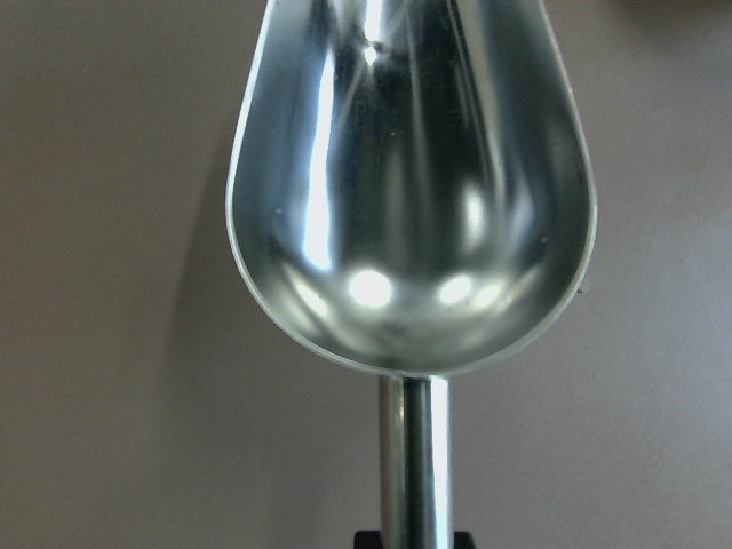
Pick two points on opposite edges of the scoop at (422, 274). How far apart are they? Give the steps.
Real span: about 8.8 cm
Edges: (243, 274), (582, 274)
Span in the image = 582 - 243 = 339 px
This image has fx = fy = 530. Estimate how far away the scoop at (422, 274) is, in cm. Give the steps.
Depth = focal length * real span / span in the image = 530 * 8.8 / 339 = 13.8 cm
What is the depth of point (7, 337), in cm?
20.3
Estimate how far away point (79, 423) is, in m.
0.20
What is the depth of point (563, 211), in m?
0.14
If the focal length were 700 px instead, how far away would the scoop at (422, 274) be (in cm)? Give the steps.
Depth = focal length * real span / span in the image = 700 * 8.8 / 339 = 18.2 cm
